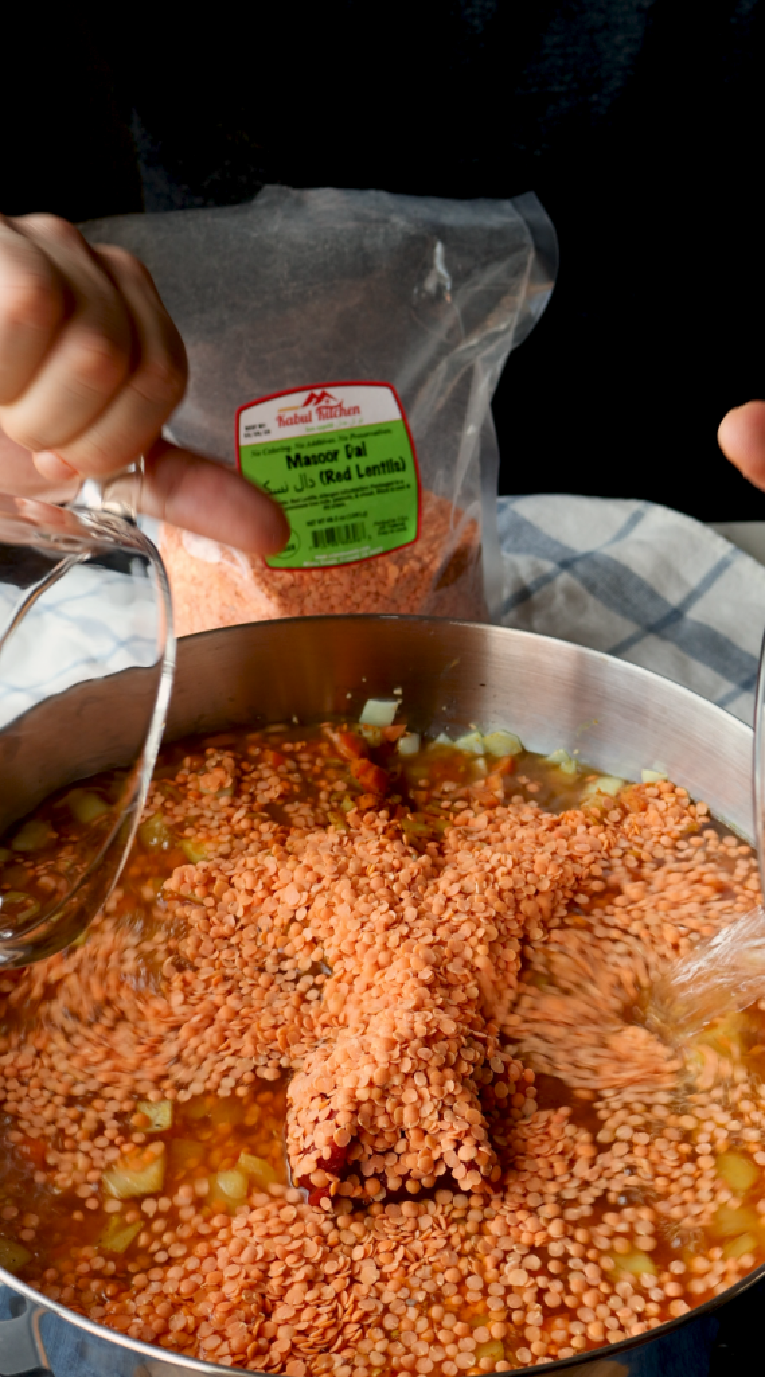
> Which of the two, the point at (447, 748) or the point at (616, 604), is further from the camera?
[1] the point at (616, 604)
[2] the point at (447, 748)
1
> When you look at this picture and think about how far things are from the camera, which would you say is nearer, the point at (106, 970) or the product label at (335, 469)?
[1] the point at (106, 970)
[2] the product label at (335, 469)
1
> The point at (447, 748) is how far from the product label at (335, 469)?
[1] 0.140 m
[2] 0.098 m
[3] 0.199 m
1
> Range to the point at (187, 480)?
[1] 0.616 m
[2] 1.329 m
1
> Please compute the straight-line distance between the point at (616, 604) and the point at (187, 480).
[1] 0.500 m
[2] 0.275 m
2
